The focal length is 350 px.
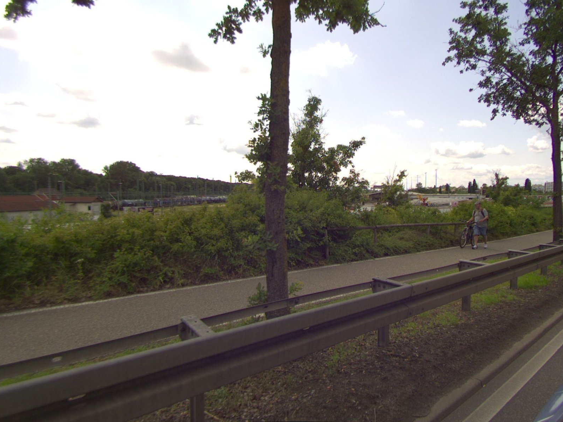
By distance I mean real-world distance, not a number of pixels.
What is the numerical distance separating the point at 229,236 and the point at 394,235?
5.97 meters

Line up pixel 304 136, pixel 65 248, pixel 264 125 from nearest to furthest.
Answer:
pixel 264 125 < pixel 65 248 < pixel 304 136

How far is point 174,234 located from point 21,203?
95.2m

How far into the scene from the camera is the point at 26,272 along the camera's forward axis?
4931 millimetres

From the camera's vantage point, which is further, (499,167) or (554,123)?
(499,167)

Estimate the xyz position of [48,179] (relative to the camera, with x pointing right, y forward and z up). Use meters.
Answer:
(-38.42, 59.59, 4.98)

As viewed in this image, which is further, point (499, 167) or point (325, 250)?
point (499, 167)

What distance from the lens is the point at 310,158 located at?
37.1 ft

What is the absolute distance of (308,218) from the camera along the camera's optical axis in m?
8.12

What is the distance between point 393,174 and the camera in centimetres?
2217

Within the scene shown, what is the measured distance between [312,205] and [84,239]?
485 cm

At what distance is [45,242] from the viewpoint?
564cm

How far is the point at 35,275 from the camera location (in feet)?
16.2

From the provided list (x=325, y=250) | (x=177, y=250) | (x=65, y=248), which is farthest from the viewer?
(x=325, y=250)

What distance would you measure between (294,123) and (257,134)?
38 cm

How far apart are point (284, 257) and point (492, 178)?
2673 centimetres

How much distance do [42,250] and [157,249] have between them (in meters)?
1.62

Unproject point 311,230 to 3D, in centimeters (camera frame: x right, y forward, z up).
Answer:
(69, 792, -43)

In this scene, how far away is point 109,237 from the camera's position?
5.83 meters

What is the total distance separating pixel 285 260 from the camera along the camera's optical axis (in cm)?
768

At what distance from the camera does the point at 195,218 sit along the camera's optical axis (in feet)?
24.0

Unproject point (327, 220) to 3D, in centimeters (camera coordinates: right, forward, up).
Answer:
(115, 856, -23)

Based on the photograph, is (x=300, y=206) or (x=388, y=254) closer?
(x=300, y=206)
